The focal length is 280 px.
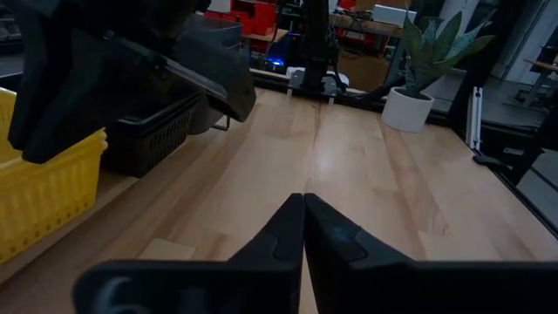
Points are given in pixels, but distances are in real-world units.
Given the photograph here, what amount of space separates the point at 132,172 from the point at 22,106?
11.8 centimetres

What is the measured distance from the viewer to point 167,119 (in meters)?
0.27

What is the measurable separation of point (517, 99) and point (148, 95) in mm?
5323

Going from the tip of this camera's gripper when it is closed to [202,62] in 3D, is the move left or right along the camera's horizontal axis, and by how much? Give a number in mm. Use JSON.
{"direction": "left", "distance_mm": 49}

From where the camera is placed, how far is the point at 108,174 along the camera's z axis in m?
0.27

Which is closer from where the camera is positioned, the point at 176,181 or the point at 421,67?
the point at 176,181

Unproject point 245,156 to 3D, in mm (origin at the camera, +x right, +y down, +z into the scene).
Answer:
(-54, -4, 428)

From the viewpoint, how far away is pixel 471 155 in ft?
1.90

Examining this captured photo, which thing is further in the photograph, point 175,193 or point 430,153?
point 430,153

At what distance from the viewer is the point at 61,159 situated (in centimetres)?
18.1

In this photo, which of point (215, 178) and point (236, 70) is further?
point (215, 178)

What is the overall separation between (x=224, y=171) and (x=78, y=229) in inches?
6.90

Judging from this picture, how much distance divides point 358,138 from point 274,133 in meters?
0.17

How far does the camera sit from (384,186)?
42.1 centimetres

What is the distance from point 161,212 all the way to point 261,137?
0.23 meters

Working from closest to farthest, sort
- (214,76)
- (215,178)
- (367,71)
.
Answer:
(214,76), (215,178), (367,71)

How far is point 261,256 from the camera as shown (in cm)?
6.0

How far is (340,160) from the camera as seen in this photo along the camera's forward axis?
0.47m

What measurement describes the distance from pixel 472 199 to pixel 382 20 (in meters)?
2.20

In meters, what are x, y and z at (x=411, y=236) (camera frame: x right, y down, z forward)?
(0.154, 0.092, 0.333)

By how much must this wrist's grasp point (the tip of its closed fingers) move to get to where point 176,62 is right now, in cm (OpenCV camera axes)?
(-6.5, -7.0, 3.8)

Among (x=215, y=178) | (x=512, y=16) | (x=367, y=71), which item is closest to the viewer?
(x=215, y=178)

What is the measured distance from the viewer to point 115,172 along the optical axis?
269 millimetres

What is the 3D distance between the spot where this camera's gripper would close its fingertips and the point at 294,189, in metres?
0.27

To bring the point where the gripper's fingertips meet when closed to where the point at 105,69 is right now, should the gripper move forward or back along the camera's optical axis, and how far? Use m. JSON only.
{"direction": "forward", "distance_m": 0.038}

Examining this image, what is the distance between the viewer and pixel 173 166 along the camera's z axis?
0.38m

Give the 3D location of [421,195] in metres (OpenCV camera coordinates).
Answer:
(0.206, 0.054, 0.413)
